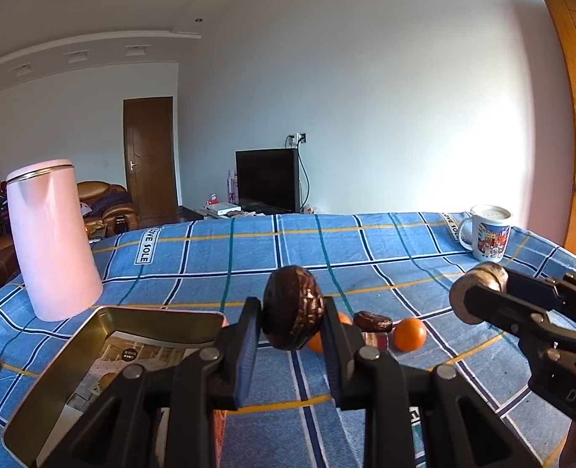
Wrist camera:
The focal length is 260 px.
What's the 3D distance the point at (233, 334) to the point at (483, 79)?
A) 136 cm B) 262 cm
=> A
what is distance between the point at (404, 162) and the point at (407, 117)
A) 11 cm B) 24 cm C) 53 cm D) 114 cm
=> B
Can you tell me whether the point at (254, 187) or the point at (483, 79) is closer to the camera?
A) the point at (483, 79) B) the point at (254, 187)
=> A
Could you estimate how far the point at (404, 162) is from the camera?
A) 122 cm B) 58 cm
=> A
